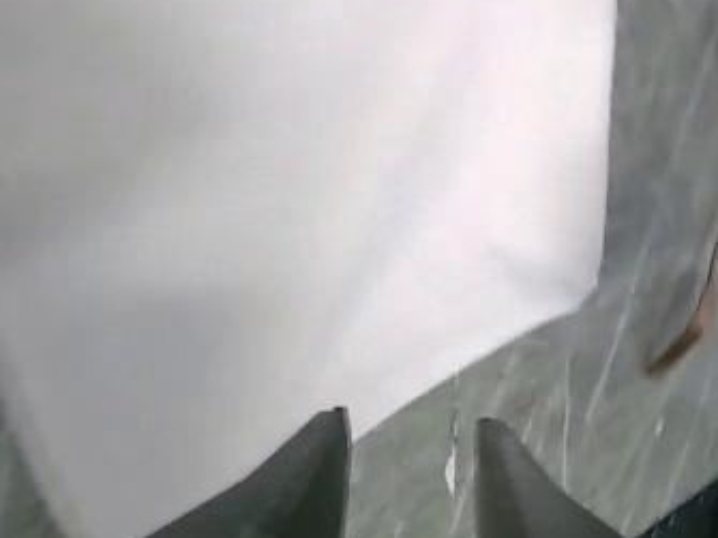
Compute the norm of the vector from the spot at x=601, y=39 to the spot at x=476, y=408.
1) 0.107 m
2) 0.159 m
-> 2)
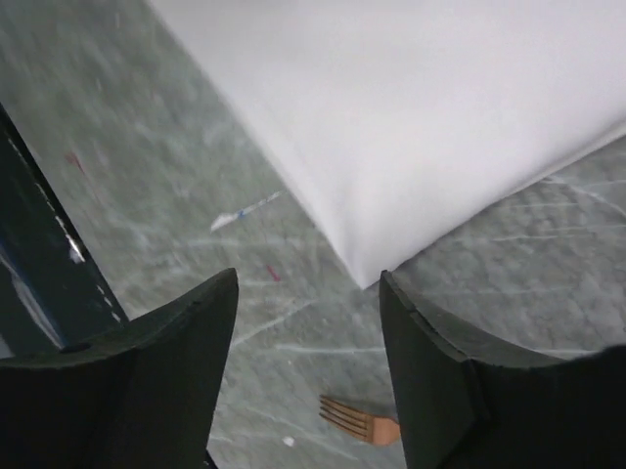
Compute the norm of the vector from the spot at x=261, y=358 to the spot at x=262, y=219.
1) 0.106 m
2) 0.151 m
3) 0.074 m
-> 1)
